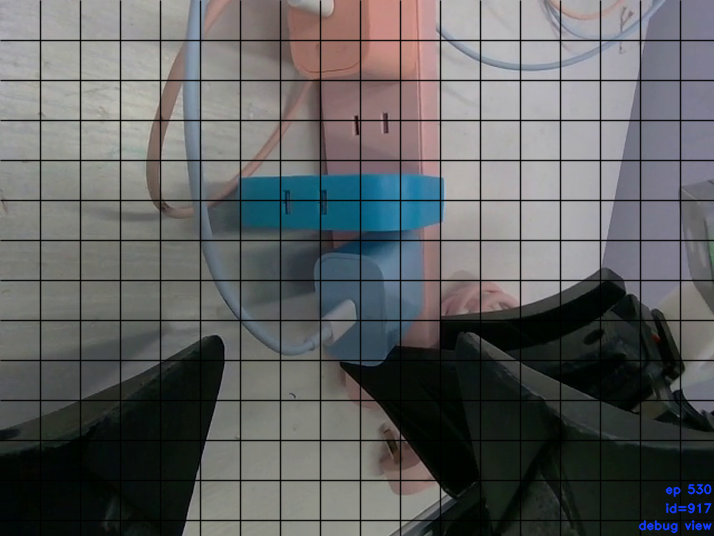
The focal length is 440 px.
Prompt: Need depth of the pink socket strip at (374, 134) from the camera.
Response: The pink socket strip at (374, 134) sits about 6.6 inches away.

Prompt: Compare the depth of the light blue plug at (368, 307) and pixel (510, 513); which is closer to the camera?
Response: Should be pixel (510, 513).

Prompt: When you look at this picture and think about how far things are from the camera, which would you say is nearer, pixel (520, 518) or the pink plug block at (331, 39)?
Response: Going with pixel (520, 518).

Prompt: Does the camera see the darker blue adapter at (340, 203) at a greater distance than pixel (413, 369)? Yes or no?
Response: No

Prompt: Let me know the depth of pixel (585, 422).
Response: Maybe 3.0 inches.

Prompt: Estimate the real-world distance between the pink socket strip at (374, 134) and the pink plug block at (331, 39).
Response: It's about 1.6 inches.

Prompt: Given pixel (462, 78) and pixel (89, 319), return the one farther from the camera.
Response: That's pixel (462, 78).

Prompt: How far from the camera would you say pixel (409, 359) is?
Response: That's 7.3 inches.

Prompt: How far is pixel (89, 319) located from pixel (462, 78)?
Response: Roughly 9.2 inches.

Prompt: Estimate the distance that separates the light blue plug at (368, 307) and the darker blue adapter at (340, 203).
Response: I'd say 1.6 inches.

